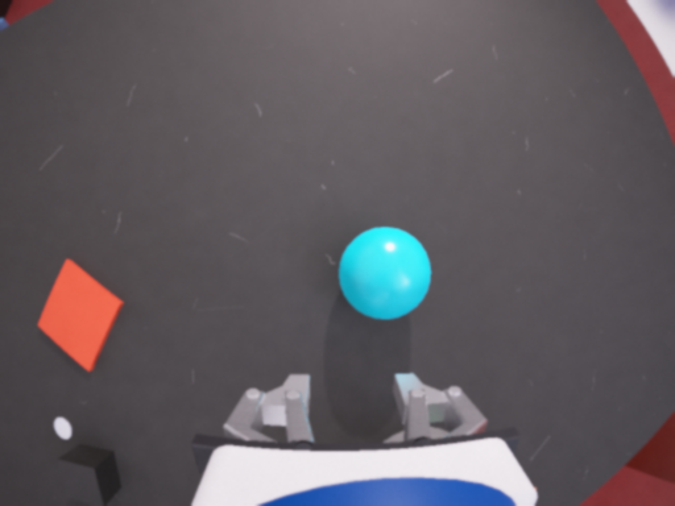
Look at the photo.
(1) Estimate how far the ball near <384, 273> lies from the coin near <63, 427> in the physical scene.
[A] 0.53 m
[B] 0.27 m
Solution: [B] 0.27 m
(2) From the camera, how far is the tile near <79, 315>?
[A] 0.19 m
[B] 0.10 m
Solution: [A] 0.19 m
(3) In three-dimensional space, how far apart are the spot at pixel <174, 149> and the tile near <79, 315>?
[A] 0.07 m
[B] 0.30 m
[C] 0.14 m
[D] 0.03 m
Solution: [C] 0.14 m
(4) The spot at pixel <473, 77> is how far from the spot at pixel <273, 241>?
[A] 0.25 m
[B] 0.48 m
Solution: [A] 0.25 m
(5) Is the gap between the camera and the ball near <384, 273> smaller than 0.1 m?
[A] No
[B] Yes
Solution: [A] No
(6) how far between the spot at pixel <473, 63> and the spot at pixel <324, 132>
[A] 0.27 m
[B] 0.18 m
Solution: [B] 0.18 m
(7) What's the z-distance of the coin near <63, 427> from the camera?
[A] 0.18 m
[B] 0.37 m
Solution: [A] 0.18 m
